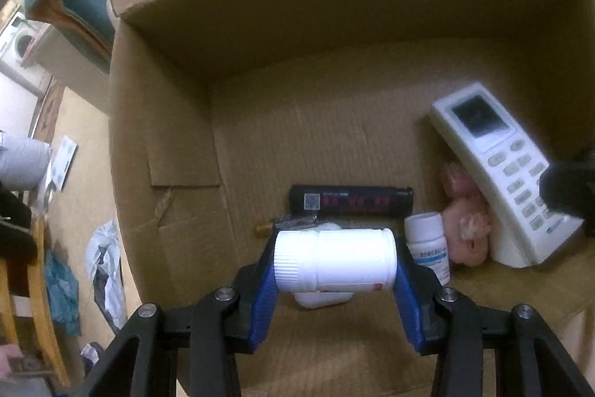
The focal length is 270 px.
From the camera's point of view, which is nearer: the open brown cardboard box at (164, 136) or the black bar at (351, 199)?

It looks like the open brown cardboard box is nearer.

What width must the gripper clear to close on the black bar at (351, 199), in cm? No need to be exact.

About 2 centimeters.

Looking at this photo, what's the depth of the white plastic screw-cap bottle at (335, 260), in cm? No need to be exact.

The white plastic screw-cap bottle at (335, 260) sits about 10 centimeters away.

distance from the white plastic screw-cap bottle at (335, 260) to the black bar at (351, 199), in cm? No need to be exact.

About 7 centimeters.

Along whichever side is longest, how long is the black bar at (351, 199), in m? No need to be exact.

That's around 0.08 meters.

